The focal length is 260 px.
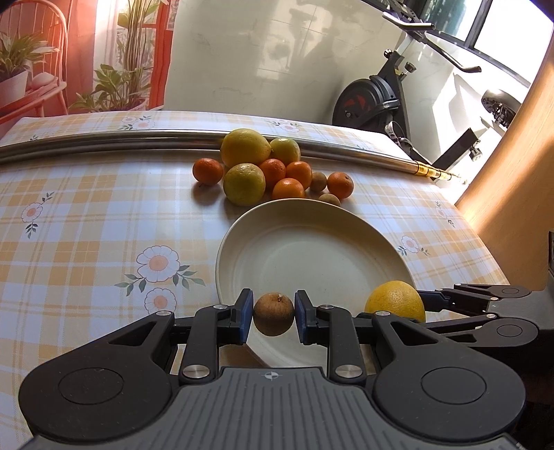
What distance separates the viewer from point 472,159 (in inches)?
26.30

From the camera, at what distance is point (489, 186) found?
399mm

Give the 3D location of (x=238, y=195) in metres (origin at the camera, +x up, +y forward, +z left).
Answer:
(0.040, 0.263, 0.034)

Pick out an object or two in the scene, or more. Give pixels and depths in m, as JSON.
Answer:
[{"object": "small brown kiwi", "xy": [274, 313], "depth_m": 0.125}, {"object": "long metal pole", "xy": [138, 138], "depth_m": 0.289}, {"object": "exercise bike", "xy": [381, 100], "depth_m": 1.024}, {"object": "cream plate", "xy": [312, 242], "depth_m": 0.267}]

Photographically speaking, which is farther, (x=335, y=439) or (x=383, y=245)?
(x=383, y=245)

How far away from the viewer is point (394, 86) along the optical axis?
37.69 inches

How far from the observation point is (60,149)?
0.249m

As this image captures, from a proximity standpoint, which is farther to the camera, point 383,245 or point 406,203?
point 406,203

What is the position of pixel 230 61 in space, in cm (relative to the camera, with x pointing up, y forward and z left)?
(89.3, 111.1, 21.3)

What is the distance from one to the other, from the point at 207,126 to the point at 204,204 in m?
0.194

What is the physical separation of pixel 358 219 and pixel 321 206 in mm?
45

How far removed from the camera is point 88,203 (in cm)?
22.5

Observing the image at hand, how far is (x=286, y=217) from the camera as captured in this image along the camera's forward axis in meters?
0.266

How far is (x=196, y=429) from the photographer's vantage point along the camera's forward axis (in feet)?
0.130

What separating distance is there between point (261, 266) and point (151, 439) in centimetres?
19.7

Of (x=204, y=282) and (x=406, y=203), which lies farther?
(x=406, y=203)

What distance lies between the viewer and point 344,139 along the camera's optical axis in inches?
19.53

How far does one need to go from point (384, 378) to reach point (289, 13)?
1.473 metres
